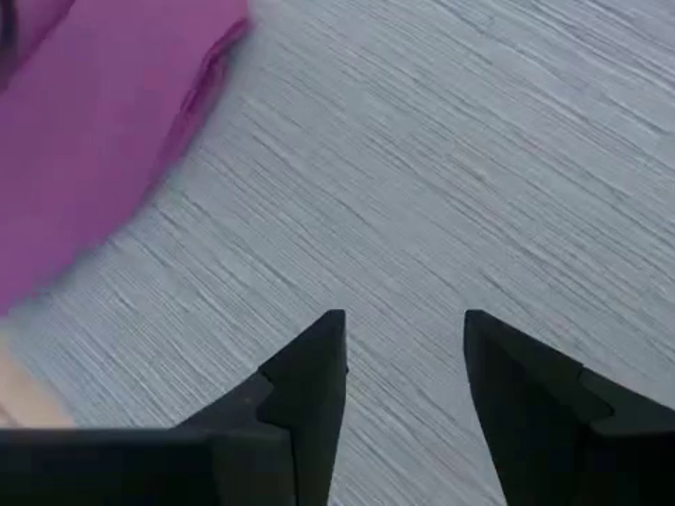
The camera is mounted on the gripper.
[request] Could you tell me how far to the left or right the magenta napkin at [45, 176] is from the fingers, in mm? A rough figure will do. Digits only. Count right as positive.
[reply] -205
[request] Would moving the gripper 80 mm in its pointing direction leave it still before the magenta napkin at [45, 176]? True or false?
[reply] true
